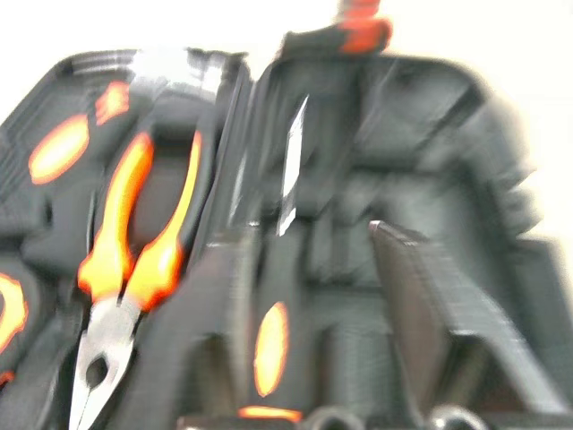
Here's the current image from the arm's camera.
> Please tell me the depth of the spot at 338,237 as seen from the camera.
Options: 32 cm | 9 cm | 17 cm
17 cm
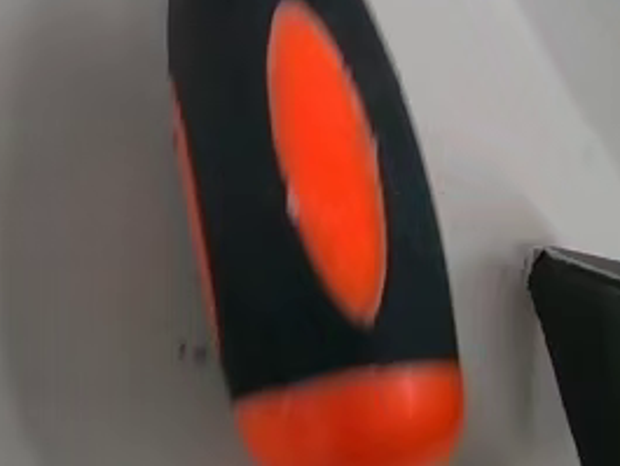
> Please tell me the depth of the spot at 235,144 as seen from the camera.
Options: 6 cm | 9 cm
9 cm
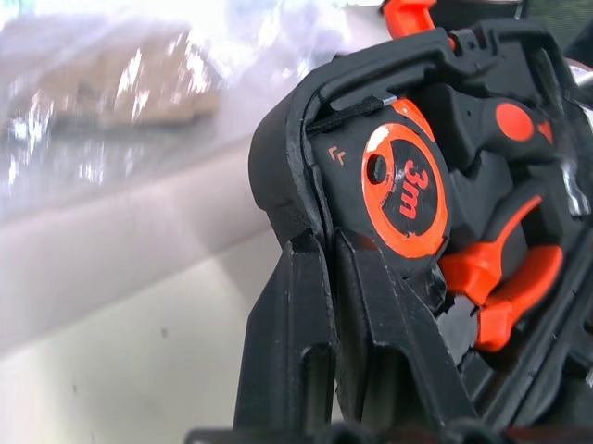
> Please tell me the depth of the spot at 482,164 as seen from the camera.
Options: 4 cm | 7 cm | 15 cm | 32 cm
15 cm
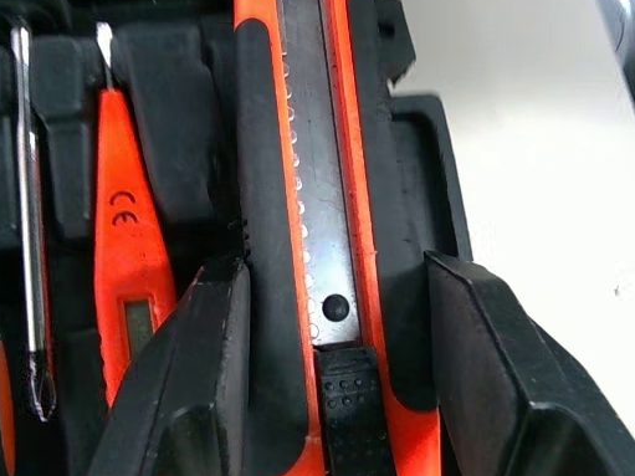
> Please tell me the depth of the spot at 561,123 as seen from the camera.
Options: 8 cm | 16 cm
16 cm
